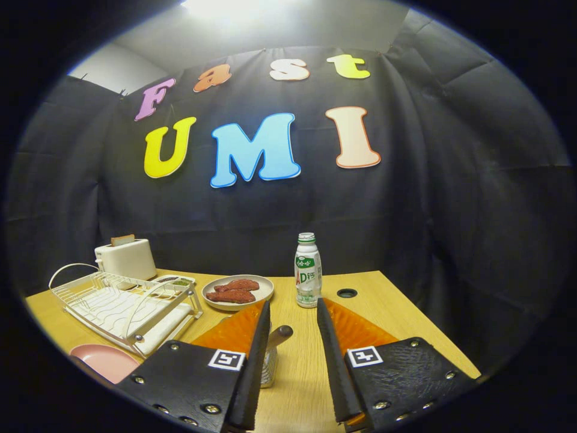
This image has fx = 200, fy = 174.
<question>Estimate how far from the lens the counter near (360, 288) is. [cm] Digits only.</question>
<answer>49.4</answer>
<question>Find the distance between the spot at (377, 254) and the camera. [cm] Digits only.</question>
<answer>63.3</answer>
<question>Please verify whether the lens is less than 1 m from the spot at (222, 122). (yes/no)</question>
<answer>Yes</answer>
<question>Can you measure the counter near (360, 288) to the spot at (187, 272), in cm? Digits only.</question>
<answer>65.5</answer>
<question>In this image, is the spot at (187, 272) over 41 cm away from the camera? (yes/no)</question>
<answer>Yes</answer>
